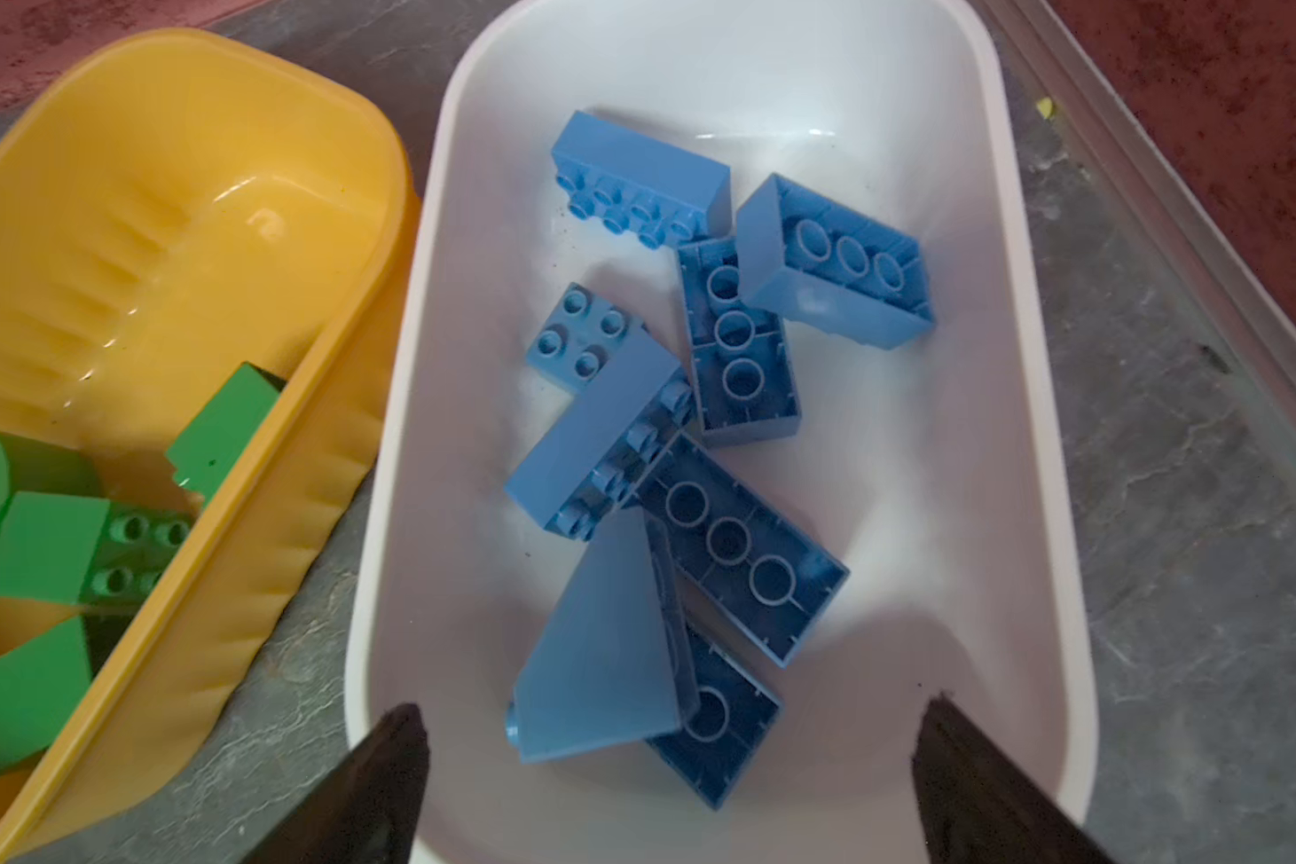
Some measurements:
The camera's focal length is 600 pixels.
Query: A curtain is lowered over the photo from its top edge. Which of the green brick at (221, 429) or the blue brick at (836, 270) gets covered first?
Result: the blue brick
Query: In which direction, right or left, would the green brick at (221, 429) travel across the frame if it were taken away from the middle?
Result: left
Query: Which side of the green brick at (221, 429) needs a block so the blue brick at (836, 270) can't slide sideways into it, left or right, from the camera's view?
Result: right
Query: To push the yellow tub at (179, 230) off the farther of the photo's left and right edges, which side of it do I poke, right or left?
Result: left
